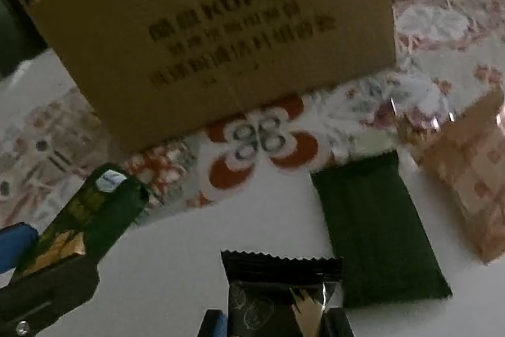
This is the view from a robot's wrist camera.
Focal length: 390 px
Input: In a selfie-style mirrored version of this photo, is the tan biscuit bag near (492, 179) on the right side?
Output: no
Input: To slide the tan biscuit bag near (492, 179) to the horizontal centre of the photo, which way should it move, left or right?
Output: left
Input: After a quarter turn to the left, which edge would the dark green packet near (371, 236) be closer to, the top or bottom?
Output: top
